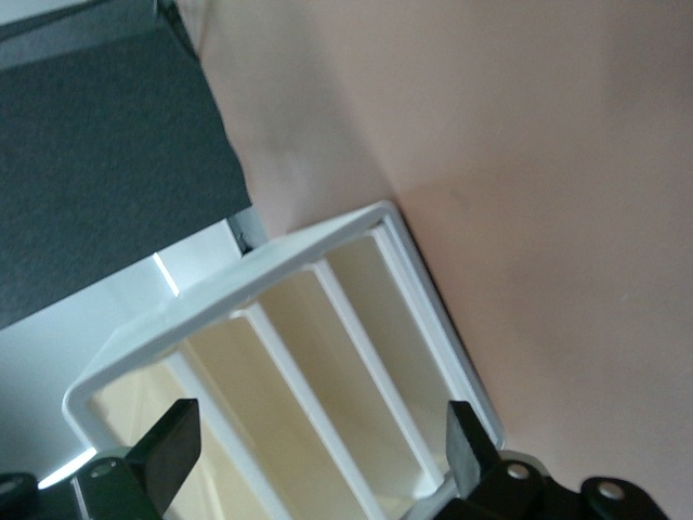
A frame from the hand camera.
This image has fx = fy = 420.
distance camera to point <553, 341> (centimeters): 30
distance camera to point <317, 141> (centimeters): 45
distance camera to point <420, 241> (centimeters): 38
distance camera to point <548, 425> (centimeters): 36
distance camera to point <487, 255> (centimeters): 32
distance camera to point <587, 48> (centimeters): 19
